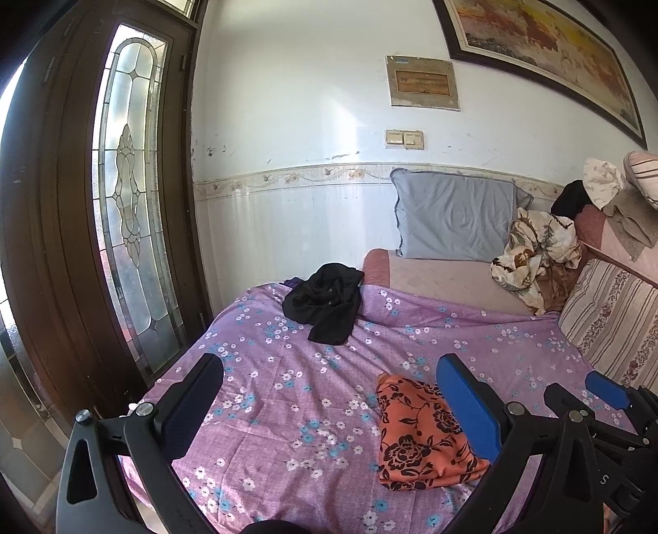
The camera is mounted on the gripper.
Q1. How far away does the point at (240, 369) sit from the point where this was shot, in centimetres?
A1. 64.4 cm.

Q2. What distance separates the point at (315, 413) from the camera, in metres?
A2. 0.497 m.

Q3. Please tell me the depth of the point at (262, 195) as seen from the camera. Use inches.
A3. 45.0 in.

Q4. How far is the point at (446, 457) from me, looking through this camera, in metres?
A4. 0.307 m.

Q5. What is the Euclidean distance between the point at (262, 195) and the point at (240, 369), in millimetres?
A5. 832 mm.

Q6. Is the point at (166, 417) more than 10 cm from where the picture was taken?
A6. No.

